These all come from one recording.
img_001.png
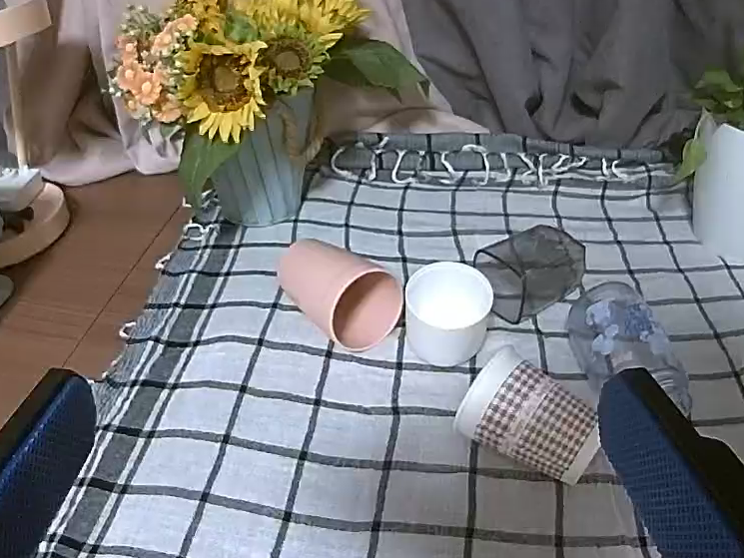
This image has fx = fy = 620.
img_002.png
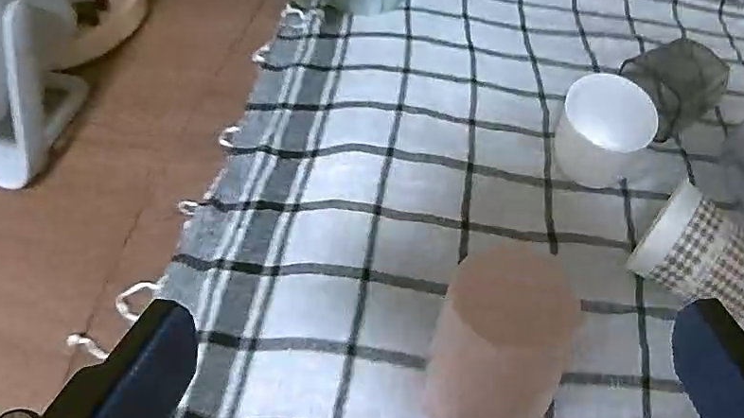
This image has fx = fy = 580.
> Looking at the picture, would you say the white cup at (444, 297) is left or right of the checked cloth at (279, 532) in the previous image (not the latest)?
right
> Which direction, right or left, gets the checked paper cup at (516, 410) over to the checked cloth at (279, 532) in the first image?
left
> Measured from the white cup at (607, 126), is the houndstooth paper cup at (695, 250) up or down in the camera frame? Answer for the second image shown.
down
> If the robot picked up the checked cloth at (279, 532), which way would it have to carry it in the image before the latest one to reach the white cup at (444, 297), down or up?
up
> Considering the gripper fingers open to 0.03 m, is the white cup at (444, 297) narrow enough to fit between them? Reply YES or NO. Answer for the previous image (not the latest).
NO
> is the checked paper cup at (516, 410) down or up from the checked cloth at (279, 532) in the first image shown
up
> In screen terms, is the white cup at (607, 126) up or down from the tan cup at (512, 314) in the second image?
up
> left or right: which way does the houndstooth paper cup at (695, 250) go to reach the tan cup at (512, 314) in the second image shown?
left
